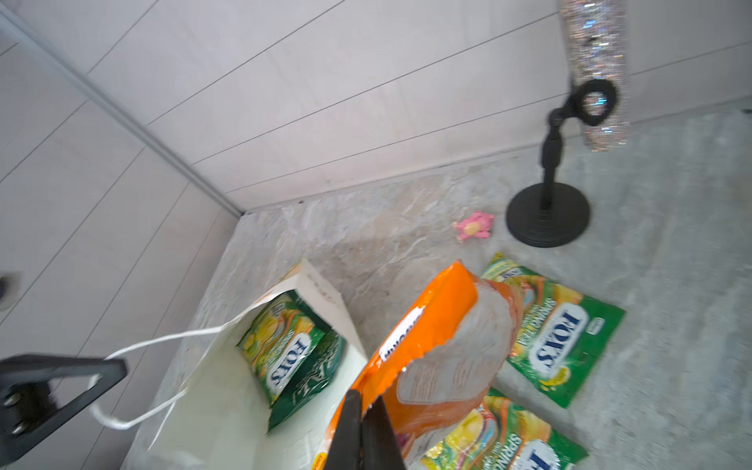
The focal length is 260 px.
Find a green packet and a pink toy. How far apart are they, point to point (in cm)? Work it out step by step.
Green packet: pixel (570, 324), depth ≈ 34.3 cm
Pink toy: pixel (476, 226), depth ≈ 45.3 cm
Offset across the image ≈ 14.9 cm
Depth offset = 45.3 - 34.3 = 11.0 cm
Distance = √(offset across the image² + depth offset²) = √(14.9² + 11.0²) = 18.5 cm
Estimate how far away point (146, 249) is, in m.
0.726
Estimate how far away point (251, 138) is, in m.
0.643
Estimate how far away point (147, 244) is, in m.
0.728
